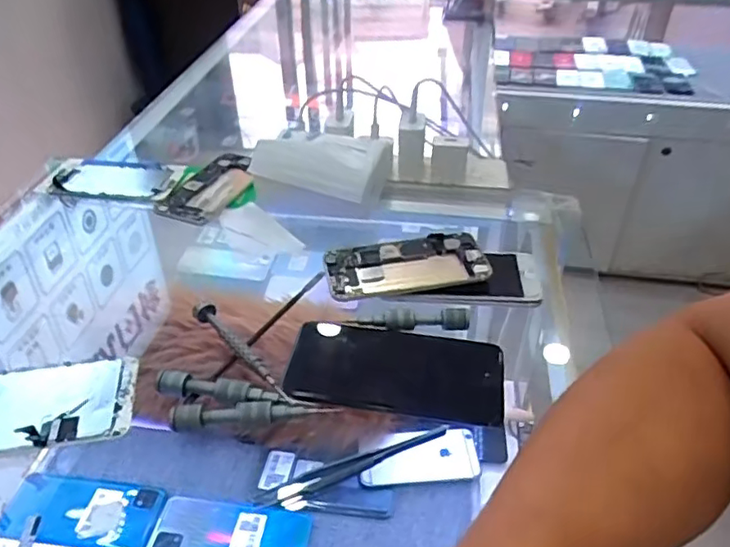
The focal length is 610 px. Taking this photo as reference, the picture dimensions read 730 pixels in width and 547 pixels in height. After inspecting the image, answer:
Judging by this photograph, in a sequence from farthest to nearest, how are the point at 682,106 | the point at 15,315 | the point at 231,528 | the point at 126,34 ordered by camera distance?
the point at 126,34
the point at 15,315
the point at 682,106
the point at 231,528

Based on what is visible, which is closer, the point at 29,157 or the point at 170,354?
the point at 170,354

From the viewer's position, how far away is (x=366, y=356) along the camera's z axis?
0.44 metres

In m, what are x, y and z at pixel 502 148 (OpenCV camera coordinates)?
(0.379, -0.345, 1.673)

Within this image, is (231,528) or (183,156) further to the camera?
(183,156)

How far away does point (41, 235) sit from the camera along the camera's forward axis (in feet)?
6.32

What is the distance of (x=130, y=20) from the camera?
217.6cm

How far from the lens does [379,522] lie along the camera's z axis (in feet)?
2.10

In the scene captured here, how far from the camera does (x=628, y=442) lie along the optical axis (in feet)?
1.02

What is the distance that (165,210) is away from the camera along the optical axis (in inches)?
23.70

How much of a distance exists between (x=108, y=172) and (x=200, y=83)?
5.357 ft

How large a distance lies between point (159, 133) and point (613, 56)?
1.56 metres

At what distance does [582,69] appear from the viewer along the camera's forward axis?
1799 mm

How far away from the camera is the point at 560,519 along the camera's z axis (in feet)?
0.93

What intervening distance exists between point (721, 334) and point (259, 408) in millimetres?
288

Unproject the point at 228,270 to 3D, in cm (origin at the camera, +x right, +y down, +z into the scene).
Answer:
(-23.0, -0.5, 102.3)

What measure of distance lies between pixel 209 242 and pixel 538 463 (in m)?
0.83

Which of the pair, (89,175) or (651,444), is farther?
(89,175)

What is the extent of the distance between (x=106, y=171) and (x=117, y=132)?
5.676 feet

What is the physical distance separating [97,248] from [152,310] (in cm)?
52.8

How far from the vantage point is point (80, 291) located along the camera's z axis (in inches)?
85.16

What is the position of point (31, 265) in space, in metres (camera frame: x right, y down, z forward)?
(-1.045, -0.024, 1.898)

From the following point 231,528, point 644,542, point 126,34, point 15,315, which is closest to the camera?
point 644,542
